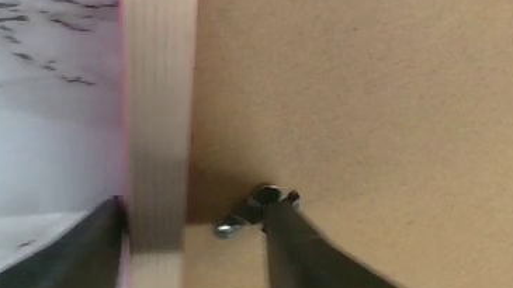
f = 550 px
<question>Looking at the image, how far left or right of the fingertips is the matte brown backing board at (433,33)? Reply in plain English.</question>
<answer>0.060 m to the right, roughly.</answer>
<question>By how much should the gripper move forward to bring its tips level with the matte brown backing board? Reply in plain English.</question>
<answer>Looks like 0.031 m.</answer>
